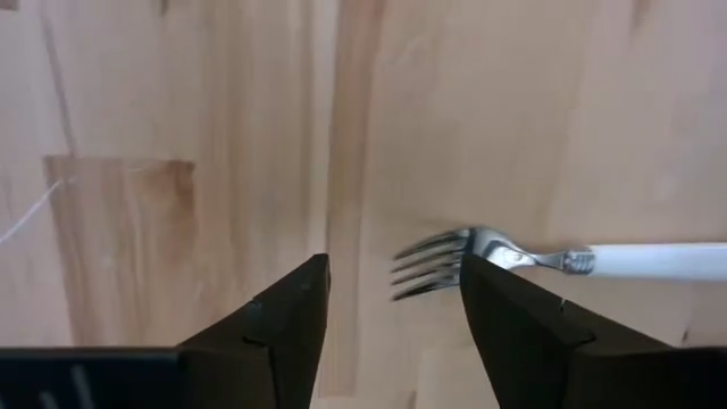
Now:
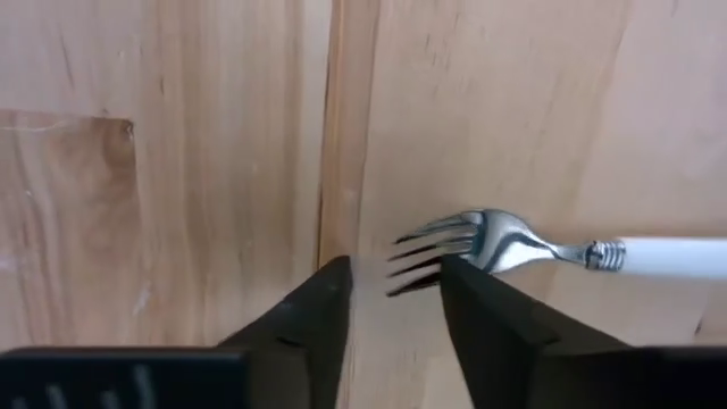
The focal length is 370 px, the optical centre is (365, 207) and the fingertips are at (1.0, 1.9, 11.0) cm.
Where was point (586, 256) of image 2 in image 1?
[563, 262]
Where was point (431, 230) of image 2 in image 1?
[427, 245]
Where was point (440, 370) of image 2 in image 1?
[433, 362]
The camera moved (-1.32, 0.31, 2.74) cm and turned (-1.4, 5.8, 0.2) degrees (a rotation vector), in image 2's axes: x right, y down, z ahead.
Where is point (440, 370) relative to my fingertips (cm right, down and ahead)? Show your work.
Match in image 1: (433, 362)
Lens distortion: small
Without the rotation = (433, 362) rotated by (1.4, -5.8, -0.2) degrees = (395, 349)
Parallax in x = 395 - 440 = -45 px
Pixels from centre = 395 - 365 = 30 px
Depth = (focal length × move right - pixels from centre × move ahead) / parallax = (370 × (-1.32) - 30 × 2.74) / (-45) = (-488.4 - 82.2) / (-45) = -570.6 / (-45) = 12.7 cm
Right of the camera = (x - centre x) × depth / focal length = (440 - 365) × 12.7 / 370 = 2.6 cm
Down from the camera = (y - centre y) × depth / focal length = (370 - 207) × 12.7 / 370 = 5.6 cm
From the fingertips = (right, down, depth) - fingertips = (2.6, 5.6, 12.7) - (1.0, 1.9, 11.0) = (1.6, 3.7, 1.7) cm
Between the fingers? no
